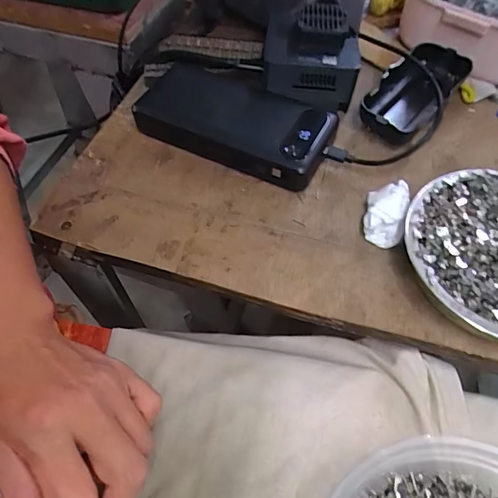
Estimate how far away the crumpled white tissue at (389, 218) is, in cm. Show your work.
Edge pixels: (400, 179), (386, 249)
Actual span ≈ 4.8 cm
Span in pixels = sqrt((400 - 386)^2 + (249 - 179)^2) = 71 px
Focal length ≈ 410 px
Distance from the camera = focal length * actual span / span in pixels = 410 * 4.8 / 71 = 27.7 cm
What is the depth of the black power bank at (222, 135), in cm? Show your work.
Edge pixels: (147, 90), (323, 155)
Actual span ≈ 14.8 cm
Span in pixels = sqrt((323 - 147)^2 + (155 - 90)^2) = 188 px
Distance from the camera = focal length * actual span / span in pixels = 410 * 14.8 / 188 = 32.3 cm
